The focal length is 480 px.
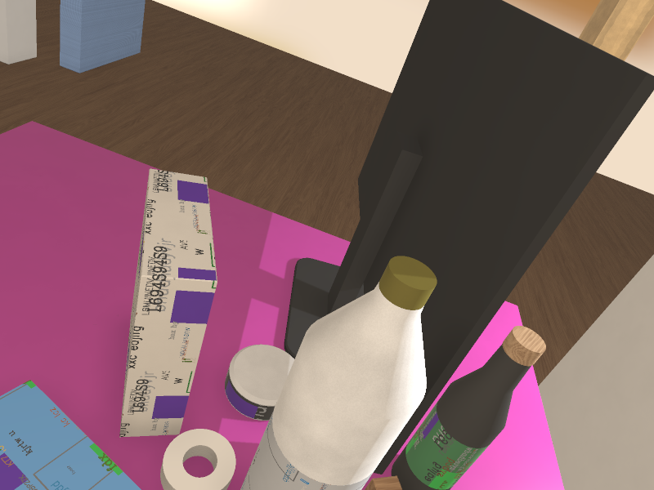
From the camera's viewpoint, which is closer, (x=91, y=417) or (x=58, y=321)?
(x=91, y=417)

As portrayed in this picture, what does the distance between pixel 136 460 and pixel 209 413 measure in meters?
0.09

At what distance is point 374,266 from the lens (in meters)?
0.61

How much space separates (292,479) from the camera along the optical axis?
33.5 cm

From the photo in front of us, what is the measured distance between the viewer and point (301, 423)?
311 mm

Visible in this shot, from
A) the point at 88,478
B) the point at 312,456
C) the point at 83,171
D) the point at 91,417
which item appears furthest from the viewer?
the point at 83,171

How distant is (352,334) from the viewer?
287mm

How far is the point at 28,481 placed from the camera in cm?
39.0

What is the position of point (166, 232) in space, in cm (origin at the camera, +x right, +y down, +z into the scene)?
(-13.4, -1.1, 40.0)

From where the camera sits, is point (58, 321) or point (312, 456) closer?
point (312, 456)

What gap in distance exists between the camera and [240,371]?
0.53 meters

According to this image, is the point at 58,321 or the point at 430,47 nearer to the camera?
the point at 58,321

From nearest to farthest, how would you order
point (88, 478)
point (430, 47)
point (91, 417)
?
point (88, 478) → point (91, 417) → point (430, 47)

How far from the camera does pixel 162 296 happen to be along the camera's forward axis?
368mm

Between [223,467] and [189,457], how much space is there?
41 mm

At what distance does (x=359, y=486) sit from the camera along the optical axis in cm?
34.3

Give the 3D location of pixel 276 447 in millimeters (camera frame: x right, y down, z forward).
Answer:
(-36, 143, 339)

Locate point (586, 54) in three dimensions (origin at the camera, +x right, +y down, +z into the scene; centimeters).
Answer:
(15.2, -11.2, 28.2)

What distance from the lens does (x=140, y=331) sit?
38.5cm

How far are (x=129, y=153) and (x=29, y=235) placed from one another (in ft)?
5.45

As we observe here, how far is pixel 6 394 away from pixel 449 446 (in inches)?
16.19

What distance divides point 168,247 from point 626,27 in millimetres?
2440

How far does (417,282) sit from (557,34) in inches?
7.79
